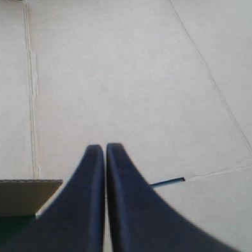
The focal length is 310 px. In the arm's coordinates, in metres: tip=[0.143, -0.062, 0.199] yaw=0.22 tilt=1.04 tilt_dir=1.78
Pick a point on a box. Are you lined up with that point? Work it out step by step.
Box: at (110, 74)
Spot straight below the gripper: (104, 247)
Error right in the picture: about 0.010 m
Error up in the picture: about 0.155 m
Picture right, in the arm's axes = (cos(yaw), sin(yaw)) = (cos(0.22), sin(0.22)) = (0.976, 0.218)
Picture up, in the arm's axes = (-sin(yaw), cos(yaw)) = (-0.218, 0.976)
Move = error right * picture right + error up * picture up = 0.010 * (0.976, 0.218) + 0.155 * (-0.218, 0.976) = (-0.024, 0.153) m
Target = tip + move = (0.143, -0.062) + (-0.024, 0.153) = (0.119, 0.091) m
Distance to move = sqrt((-0.024)^2 + 0.153^2) = 0.155 m
Lined up (within 0.02 m)? 0.155 >= 0.02, so no
